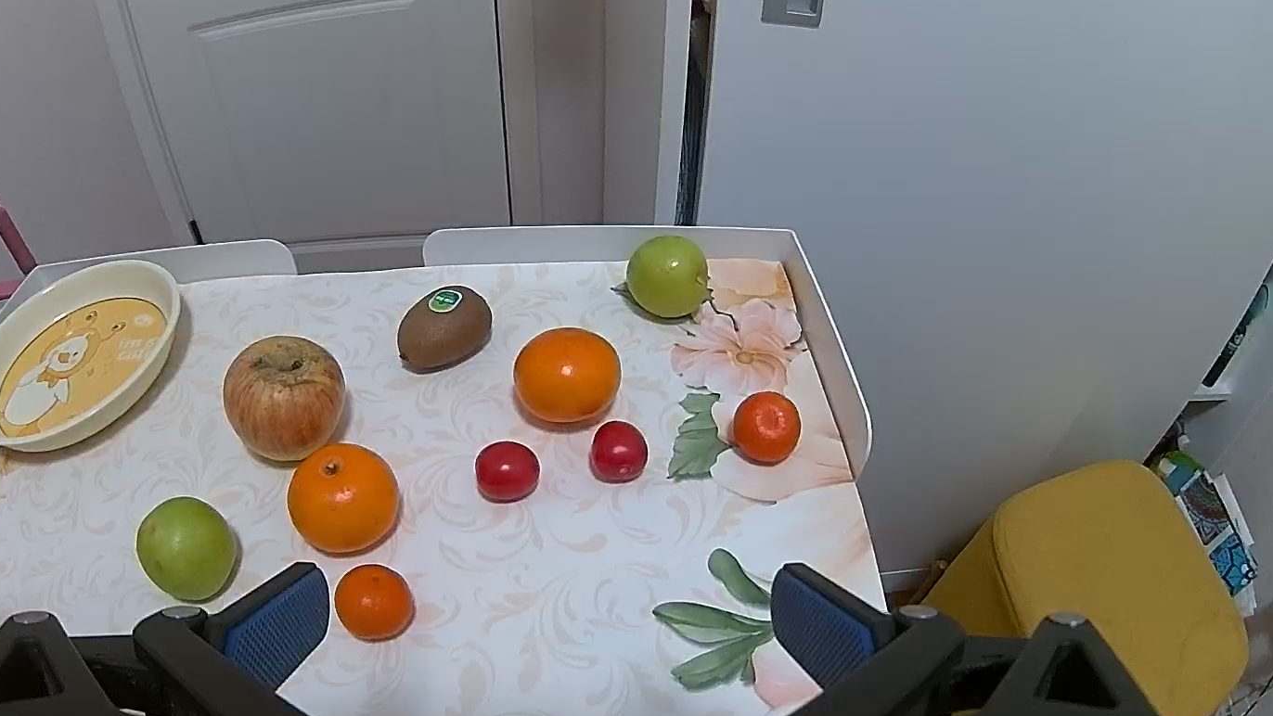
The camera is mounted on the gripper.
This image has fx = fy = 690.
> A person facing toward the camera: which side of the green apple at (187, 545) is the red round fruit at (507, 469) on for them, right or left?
Left
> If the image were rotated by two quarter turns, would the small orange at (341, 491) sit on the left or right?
Right
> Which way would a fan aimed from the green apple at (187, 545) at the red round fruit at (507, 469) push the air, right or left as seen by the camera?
Right
